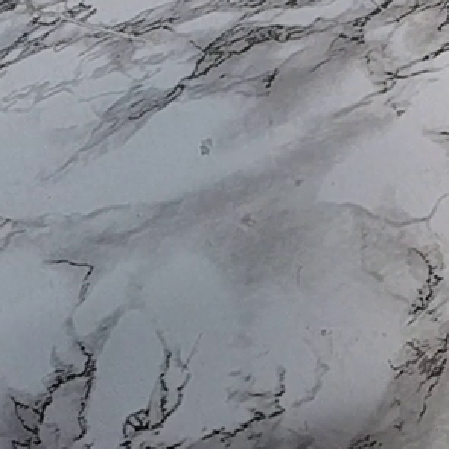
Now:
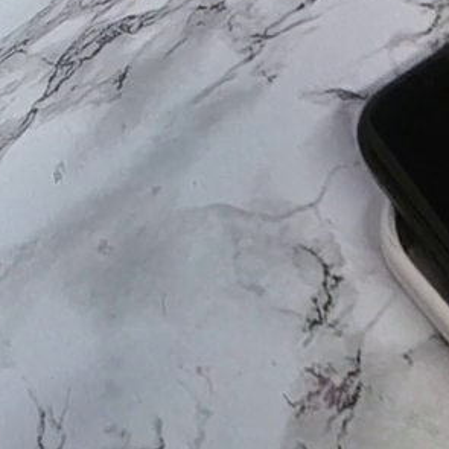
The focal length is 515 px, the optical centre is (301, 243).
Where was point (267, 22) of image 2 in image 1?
[398, 63]
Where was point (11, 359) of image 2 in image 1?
[141, 302]
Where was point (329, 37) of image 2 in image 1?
[446, 89]
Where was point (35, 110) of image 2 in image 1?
[182, 86]
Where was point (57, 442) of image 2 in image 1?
[180, 379]
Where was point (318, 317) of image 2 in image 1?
[421, 305]
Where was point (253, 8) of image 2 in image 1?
[387, 48]
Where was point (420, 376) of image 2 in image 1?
out of view
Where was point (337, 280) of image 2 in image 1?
[437, 279]
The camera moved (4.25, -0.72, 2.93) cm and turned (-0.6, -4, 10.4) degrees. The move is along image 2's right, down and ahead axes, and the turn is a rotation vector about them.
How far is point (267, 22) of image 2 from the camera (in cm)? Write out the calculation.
Match in image 1: (398, 63)
Lens distortion: too large to triangulate
Depth ≈ 13.5 cm
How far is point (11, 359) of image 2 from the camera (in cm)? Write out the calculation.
Match in image 1: (141, 302)
Lens distortion: too large to triangulate
Depth ≈ 11.6 cm
